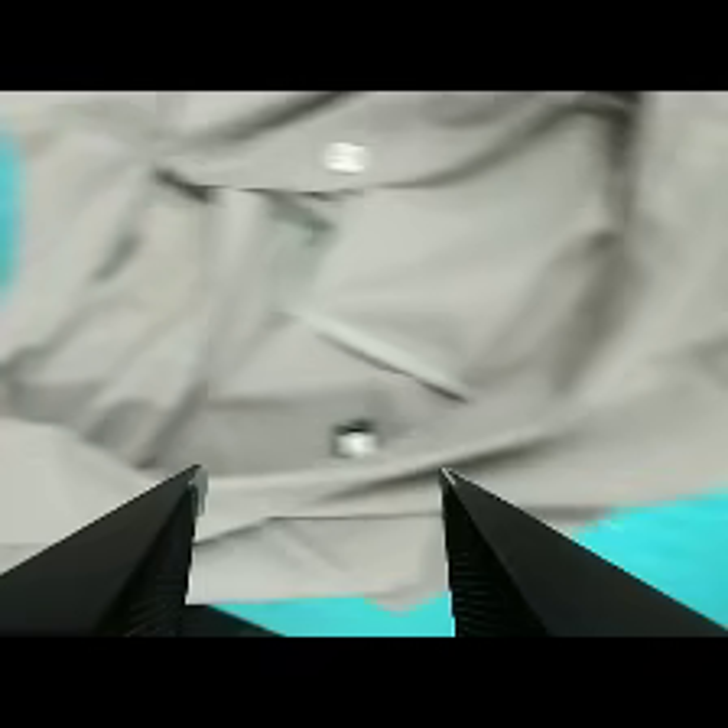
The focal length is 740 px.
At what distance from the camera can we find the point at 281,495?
13.53 inches

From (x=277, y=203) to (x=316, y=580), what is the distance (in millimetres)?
179

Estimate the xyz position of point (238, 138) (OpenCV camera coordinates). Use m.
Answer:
(-0.037, -0.127, 0.357)

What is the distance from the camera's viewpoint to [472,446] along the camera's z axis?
1.081ft

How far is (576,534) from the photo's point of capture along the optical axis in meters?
0.321

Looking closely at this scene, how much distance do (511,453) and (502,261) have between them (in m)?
0.086

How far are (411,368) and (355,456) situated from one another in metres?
0.048

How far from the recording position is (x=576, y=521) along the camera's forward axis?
321 mm

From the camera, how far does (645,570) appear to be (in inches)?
12.38

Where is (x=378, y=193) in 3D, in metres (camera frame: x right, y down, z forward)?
(0.029, -0.098, 0.348)

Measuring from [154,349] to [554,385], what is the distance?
191 mm

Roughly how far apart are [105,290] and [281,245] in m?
0.093

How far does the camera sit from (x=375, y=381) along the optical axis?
34.9 centimetres

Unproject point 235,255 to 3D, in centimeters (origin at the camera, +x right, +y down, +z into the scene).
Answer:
(-3.9, -7.3, 36.4)

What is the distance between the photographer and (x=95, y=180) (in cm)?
37.0

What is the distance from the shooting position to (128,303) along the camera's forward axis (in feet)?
1.229

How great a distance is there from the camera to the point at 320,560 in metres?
0.342
